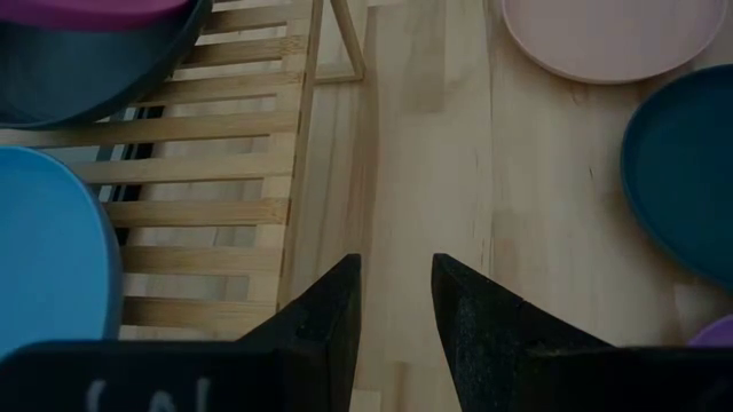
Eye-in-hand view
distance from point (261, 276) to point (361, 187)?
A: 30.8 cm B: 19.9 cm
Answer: B
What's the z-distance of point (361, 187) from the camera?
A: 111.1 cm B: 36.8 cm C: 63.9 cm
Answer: B
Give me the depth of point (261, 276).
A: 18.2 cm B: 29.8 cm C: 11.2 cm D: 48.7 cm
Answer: A
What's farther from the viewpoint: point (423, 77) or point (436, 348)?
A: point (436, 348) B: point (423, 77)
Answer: B
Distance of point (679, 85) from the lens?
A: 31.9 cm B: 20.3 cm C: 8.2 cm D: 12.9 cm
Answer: A
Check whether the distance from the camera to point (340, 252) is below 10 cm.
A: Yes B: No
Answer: B
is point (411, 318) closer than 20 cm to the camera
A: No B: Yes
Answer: A
